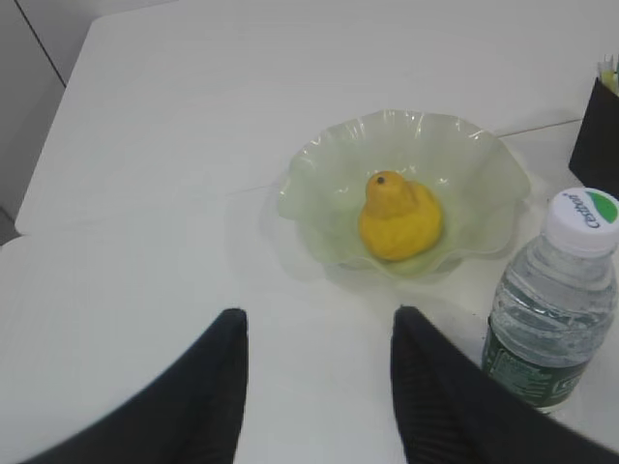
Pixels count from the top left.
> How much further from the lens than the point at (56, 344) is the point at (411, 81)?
approx. 8.6 inches
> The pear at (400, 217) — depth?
approx. 15.6 inches
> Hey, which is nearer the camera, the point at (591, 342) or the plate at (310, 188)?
the point at (591, 342)
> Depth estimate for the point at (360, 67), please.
approx. 27.0 inches
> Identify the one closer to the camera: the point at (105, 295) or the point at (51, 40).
the point at (105, 295)
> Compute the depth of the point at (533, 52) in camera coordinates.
approx. 25.5 inches
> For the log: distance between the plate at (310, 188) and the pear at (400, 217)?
approx. 4.5 inches
